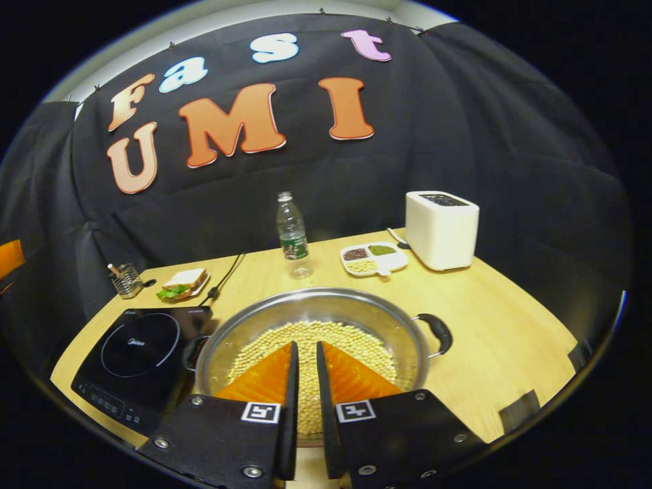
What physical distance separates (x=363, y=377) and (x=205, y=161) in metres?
0.79

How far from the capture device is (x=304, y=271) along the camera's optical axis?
522 millimetres

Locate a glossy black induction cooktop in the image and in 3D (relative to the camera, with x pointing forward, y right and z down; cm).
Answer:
(138, 360), at (19.4, -28.8, 21.0)

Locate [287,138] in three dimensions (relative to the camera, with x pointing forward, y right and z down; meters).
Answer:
(0.642, -0.119, -0.405)

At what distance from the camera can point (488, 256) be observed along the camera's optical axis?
752mm

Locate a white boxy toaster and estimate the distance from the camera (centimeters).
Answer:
(441, 229), 40.9 centimeters

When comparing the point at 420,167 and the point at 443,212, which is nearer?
the point at 443,212

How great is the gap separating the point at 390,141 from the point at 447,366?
0.78m

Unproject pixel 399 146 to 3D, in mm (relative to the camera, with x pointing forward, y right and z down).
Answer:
(707, 285, -414)

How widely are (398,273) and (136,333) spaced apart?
0.58 m

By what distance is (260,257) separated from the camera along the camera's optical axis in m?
0.67

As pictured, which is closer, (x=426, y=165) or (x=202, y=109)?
(x=202, y=109)

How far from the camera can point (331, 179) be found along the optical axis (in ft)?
2.39

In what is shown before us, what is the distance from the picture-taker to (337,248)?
0.67m

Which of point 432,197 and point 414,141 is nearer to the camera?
point 432,197

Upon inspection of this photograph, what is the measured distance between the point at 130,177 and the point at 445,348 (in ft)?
3.61

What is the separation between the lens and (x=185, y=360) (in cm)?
22.2

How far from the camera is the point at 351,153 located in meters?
0.70

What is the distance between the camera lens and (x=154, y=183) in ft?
1.99
